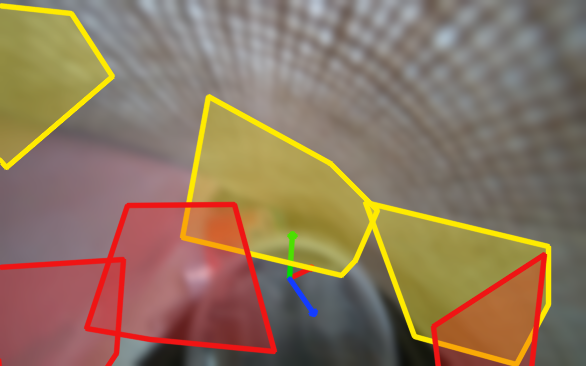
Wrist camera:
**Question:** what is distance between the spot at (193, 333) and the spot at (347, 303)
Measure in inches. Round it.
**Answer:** 2 in.

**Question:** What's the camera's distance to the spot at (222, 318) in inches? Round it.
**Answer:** 3 in.

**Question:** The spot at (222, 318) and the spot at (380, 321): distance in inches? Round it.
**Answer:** 2 in.

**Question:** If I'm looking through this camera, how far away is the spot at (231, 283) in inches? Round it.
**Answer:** 3 in.

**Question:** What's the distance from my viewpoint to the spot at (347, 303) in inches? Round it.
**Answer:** 3 in.

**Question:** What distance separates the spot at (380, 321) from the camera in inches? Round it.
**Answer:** 3 in.

